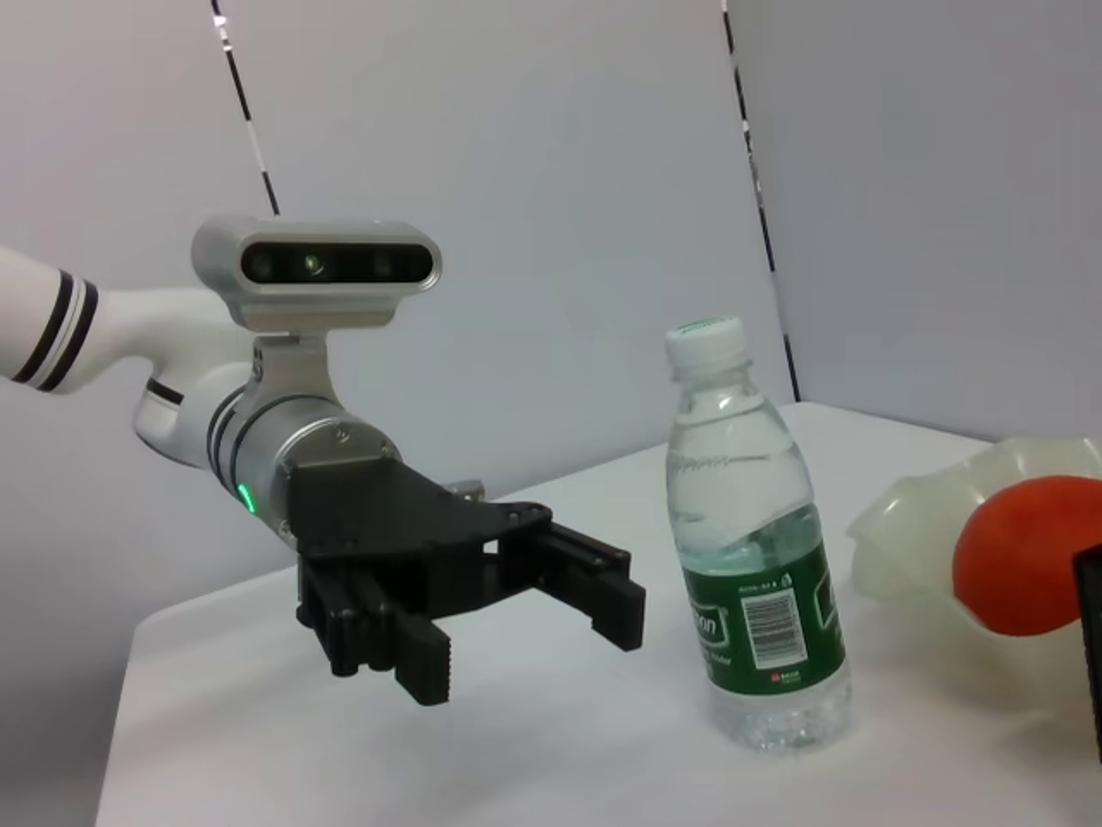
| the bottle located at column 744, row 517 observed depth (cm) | 40.5 |
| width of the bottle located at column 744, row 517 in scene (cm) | 5.7 |
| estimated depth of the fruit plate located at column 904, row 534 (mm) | 514 |
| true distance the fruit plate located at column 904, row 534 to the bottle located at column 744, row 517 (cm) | 14.6 |
